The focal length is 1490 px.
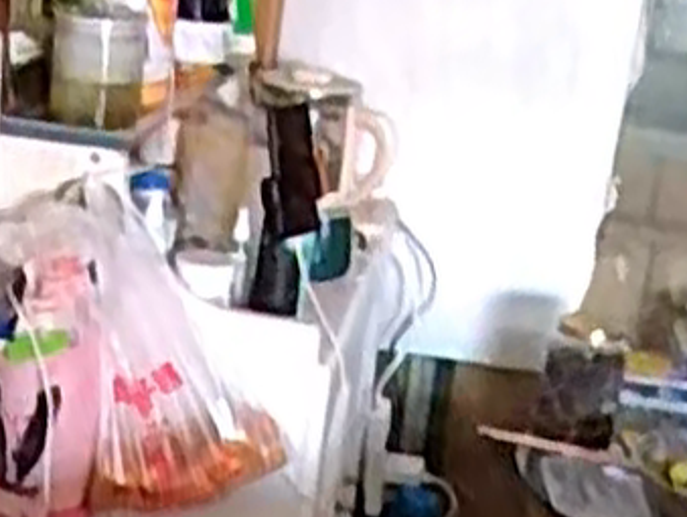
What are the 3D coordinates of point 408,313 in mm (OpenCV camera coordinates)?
(102, 87, 2393)

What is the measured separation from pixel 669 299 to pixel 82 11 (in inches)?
45.70

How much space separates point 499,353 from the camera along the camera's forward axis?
2424mm

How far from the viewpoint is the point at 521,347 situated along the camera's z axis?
241.6 cm

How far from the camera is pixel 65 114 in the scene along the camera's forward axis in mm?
1679

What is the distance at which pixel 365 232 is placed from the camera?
7.102ft

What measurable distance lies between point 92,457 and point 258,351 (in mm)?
224

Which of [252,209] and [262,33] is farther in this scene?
[262,33]

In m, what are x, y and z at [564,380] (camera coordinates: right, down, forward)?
(0.317, 0.176, 2.199)

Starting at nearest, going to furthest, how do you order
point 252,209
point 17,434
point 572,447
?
1. point 17,434
2. point 252,209
3. point 572,447

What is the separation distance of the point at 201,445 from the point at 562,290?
2.967 feet

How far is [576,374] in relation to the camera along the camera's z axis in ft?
7.157

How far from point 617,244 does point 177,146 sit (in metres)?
0.918

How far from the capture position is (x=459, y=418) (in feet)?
8.103

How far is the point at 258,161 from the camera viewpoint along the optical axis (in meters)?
1.821

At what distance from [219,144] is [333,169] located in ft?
1.086

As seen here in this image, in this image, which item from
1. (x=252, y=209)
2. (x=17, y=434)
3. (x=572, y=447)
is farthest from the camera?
(x=572, y=447)

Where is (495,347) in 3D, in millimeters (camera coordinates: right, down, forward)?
(241, 143, 2423)

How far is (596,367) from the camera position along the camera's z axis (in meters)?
2.178

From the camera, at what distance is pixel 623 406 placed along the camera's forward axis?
7.224 feet

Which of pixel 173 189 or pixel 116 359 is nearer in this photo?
pixel 116 359

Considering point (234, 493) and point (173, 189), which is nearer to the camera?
point (234, 493)

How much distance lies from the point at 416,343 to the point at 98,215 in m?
0.937
